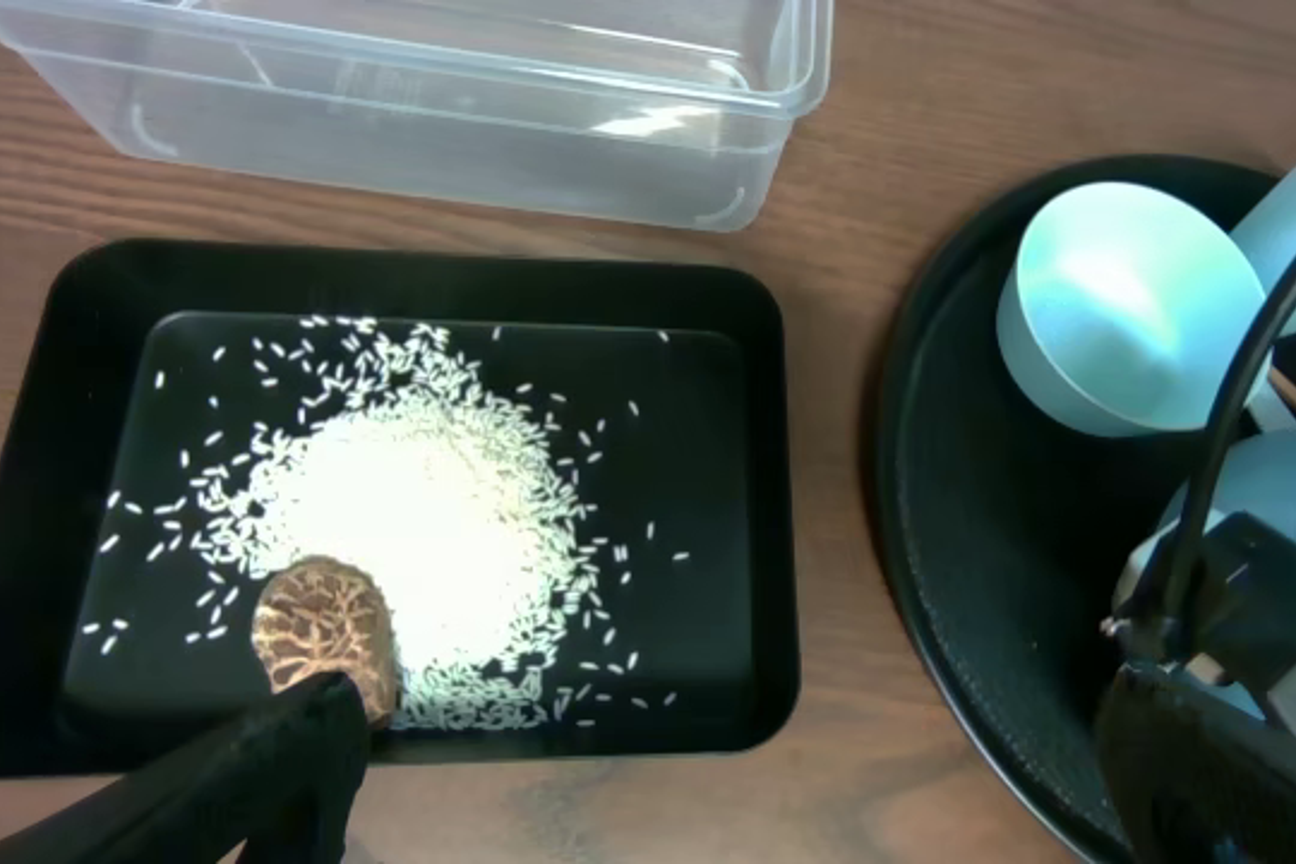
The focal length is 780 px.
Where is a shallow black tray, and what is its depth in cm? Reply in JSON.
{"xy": [70, 711], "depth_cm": 27.0}
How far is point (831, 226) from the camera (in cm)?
38.5
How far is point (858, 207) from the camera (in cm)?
39.1
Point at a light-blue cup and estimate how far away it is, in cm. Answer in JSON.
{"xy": [1131, 298], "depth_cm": 38.0}
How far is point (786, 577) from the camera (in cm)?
30.9
